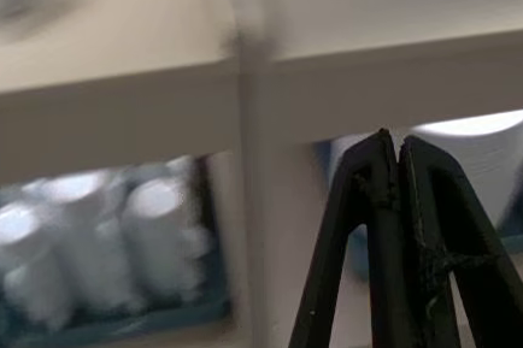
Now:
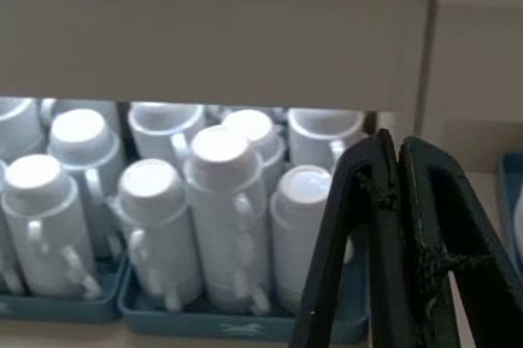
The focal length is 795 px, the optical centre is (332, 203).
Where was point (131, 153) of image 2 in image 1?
out of view
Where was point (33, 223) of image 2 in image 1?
out of view
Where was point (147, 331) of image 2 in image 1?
out of view
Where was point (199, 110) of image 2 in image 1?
hidden
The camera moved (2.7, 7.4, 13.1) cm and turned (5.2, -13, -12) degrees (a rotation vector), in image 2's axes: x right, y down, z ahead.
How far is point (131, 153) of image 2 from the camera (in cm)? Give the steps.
Match in image 1: out of view, so can't triangulate
Estimated depth ~ 89.0 cm
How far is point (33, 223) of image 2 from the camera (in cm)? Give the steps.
Match in image 1: out of view, so can't triangulate
Estimated depth ~ 76.8 cm
